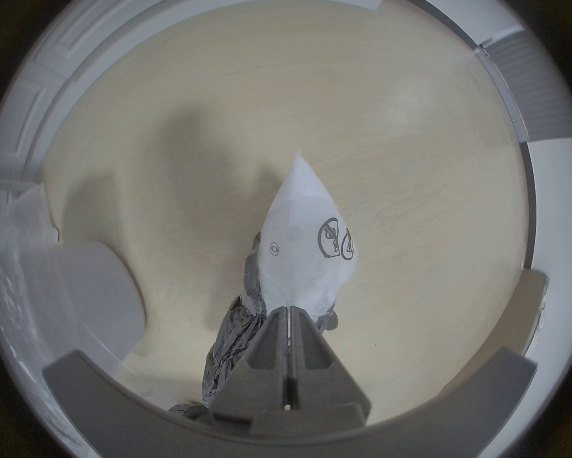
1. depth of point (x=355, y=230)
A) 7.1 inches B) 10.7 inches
A
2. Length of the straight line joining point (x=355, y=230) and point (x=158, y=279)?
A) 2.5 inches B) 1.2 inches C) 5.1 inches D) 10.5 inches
D
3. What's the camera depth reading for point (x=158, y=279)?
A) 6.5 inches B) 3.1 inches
A
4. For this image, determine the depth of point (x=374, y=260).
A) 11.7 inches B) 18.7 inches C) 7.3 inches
C
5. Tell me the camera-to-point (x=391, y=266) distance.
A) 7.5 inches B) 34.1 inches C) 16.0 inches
A
